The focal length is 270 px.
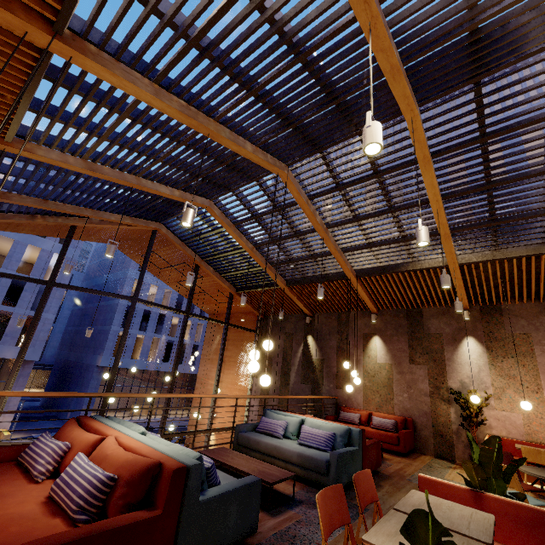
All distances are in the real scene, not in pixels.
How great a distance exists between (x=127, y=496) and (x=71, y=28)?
15.4ft

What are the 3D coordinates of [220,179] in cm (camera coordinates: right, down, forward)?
(-129, -233, 680)

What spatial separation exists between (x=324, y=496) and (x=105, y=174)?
21.1 feet

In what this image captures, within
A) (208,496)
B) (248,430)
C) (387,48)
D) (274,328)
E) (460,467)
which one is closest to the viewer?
(208,496)

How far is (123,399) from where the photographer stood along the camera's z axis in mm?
37062

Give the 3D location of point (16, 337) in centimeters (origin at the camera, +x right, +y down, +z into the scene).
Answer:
(-2239, 570, 2384)

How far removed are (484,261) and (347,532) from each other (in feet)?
22.3

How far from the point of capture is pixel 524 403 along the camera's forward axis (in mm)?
6148

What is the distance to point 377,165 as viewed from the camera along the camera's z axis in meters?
5.62

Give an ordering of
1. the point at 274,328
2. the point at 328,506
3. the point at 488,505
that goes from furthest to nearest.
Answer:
the point at 274,328 > the point at 488,505 > the point at 328,506

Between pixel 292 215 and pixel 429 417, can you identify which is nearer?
pixel 292 215

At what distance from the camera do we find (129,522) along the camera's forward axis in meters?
1.97

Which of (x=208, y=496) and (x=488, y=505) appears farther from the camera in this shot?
(x=488, y=505)

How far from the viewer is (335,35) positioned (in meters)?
3.24

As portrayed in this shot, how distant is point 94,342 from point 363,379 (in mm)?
32601

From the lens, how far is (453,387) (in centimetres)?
777

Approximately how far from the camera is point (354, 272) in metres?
8.54

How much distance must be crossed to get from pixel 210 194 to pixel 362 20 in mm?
5409

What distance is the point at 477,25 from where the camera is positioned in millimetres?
3258

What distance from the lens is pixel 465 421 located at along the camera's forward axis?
283 inches

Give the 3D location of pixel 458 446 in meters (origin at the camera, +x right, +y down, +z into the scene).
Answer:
(4.98, 4.66, 7.29)

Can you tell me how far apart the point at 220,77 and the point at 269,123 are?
122 centimetres

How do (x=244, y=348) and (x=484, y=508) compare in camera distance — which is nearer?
(x=484, y=508)
